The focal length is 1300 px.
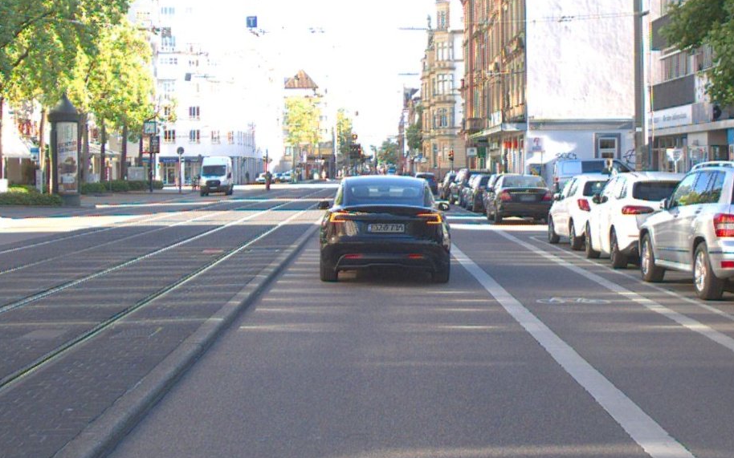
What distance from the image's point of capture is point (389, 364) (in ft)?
35.2

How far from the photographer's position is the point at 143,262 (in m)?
21.3

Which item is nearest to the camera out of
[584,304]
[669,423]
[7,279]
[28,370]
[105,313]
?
[669,423]

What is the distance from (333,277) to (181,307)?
379cm

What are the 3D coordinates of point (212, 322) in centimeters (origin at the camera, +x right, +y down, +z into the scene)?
(-152, 88, 1291)

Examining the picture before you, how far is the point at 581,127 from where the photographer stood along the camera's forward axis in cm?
7075

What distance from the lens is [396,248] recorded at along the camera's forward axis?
1711 cm

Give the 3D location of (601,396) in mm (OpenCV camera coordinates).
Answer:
(1653, 1125, 9135)

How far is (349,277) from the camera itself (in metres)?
18.6

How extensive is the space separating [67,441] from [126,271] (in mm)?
12151

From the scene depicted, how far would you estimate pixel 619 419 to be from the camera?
8290 mm

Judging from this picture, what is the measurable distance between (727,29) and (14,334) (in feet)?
59.6

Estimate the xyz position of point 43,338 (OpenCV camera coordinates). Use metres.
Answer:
(-2.98, 0.96, 12.13)

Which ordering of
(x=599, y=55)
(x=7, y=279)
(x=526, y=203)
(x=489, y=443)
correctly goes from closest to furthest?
(x=489, y=443), (x=7, y=279), (x=526, y=203), (x=599, y=55)

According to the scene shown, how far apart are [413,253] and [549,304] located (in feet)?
8.32

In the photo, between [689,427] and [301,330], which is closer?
[689,427]

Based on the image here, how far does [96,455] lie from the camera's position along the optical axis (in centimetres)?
715

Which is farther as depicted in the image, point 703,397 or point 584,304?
point 584,304

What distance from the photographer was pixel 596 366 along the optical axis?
34.5 feet

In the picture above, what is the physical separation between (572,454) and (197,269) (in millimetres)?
12792

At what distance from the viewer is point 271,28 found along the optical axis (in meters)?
39.3

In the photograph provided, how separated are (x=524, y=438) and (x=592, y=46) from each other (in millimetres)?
64667

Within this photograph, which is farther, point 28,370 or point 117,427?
point 28,370
